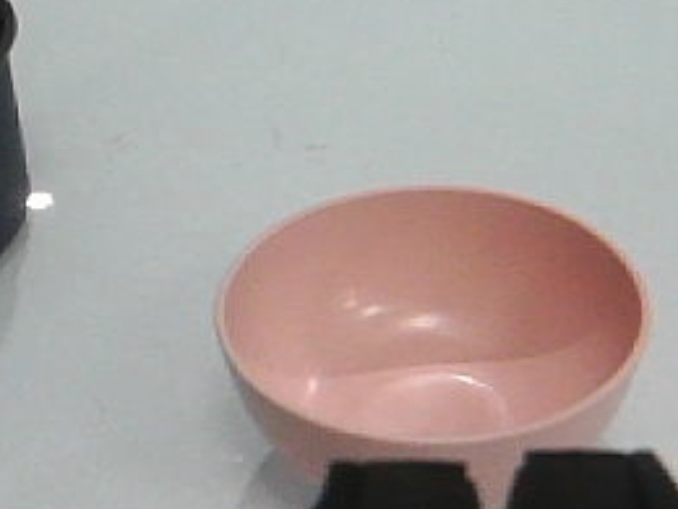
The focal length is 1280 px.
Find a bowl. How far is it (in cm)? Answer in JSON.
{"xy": [457, 324], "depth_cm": 46.0}
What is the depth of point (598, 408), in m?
0.368
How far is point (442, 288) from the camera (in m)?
0.463
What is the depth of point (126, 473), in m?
0.413
